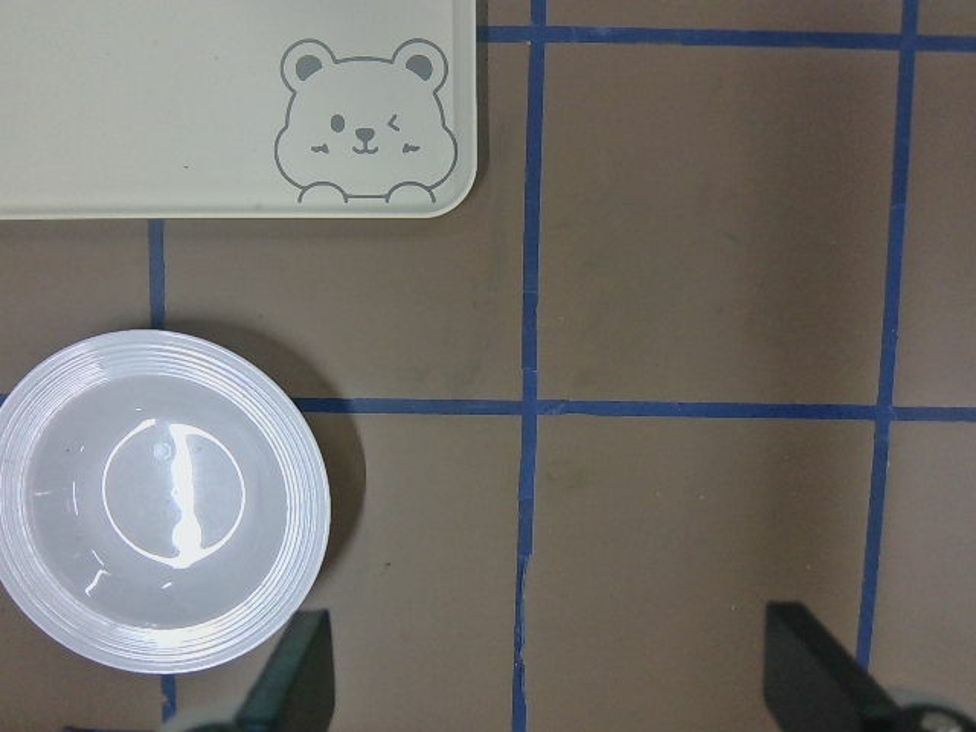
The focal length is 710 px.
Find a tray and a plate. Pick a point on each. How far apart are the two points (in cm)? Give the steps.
Tray: pixel (154, 105), depth ≈ 44.9 cm
Plate: pixel (31, 520), depth ≈ 45.5 cm
Gap in the image plane ≈ 27.8 cm
Depth gap = 45.5 - 44.9 = 0.6 cm
Distance = √(gap in the image plane² + depth gap²) = √(27.8² + 0.6²) = 27.8 cm
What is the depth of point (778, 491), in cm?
48.3
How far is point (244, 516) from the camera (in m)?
0.477
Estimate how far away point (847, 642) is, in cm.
49.6
